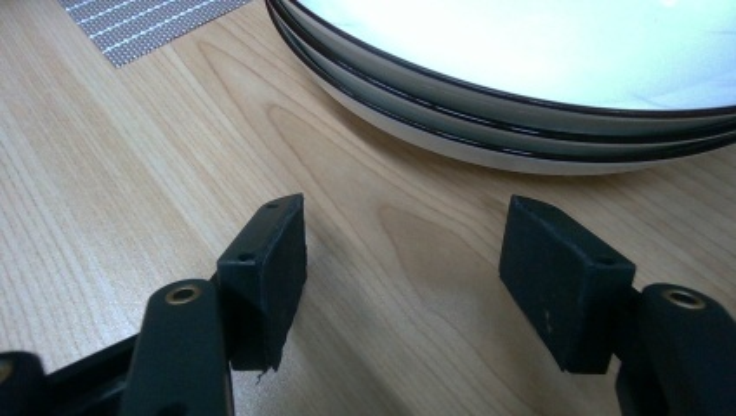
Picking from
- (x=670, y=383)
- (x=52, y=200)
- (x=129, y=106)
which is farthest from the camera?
(x=129, y=106)

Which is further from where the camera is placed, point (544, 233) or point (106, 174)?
point (106, 174)

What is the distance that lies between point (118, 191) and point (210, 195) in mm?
30

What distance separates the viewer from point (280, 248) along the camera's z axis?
7.5cm

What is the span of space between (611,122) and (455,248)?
5.1cm

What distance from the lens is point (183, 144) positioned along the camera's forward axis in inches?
5.12

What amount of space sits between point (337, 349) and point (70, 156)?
113 mm

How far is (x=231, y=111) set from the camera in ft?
0.451

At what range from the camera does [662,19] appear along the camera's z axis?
5.22 inches

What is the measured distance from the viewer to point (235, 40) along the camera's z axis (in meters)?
0.158

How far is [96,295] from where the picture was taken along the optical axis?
0.341ft

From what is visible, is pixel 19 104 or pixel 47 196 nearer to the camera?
pixel 47 196

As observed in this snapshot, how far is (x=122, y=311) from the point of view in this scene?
0.334 ft

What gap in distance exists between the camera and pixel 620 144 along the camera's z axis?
8.2 centimetres

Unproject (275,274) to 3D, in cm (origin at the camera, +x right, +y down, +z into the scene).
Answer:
(-1.8, 1.3, 7.2)

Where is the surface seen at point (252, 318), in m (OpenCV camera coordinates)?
(-0.020, 0.020, 0.067)

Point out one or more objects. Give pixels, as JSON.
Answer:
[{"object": "plates", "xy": [523, 96]}]
